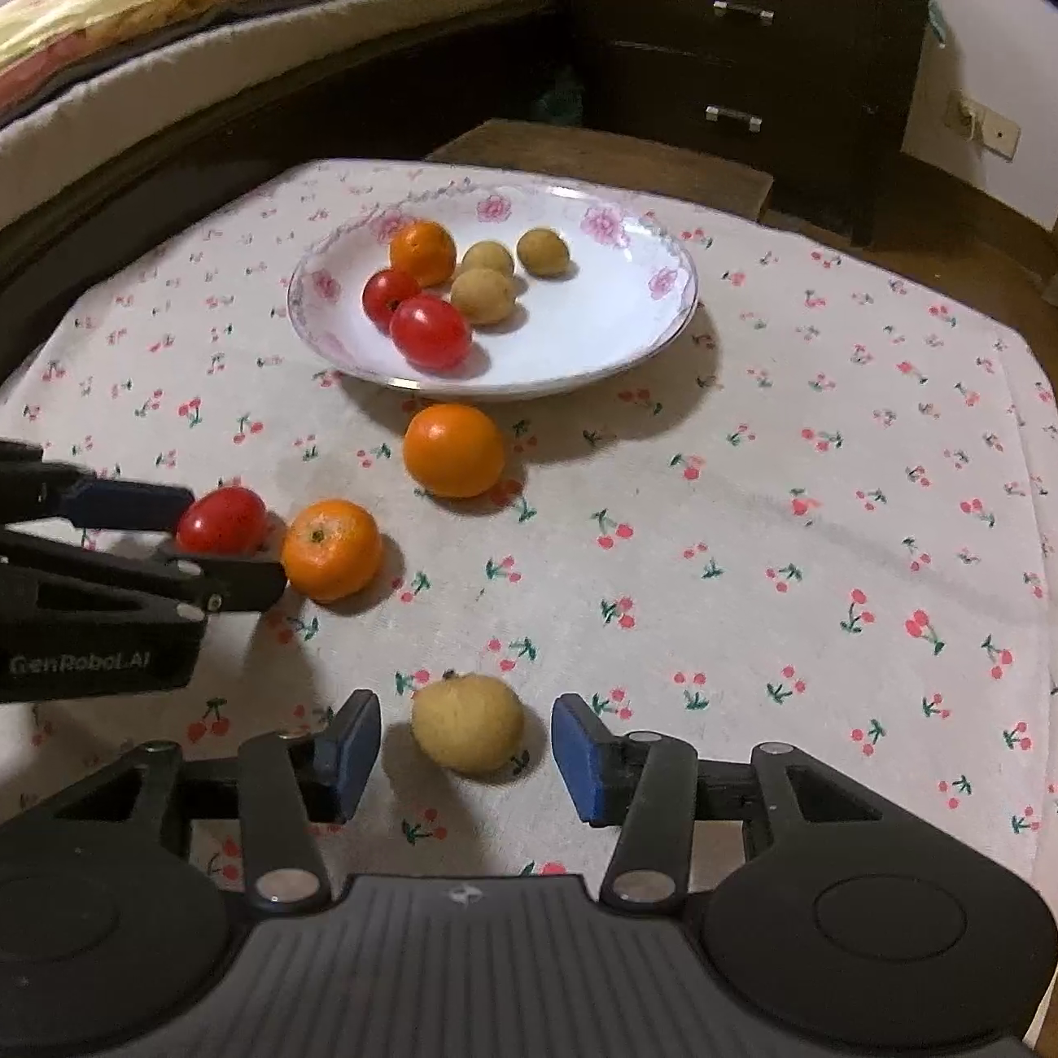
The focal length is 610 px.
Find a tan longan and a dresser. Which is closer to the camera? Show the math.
Tan longan: at (468, 727), depth ~ 13.6 cm
Dresser: at (745, 98), depth ~ 67.1 cm
Depths: 13.6 < 67.1
Answer: tan longan
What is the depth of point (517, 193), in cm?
29.7
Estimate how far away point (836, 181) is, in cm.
70.0
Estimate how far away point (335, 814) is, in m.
0.096
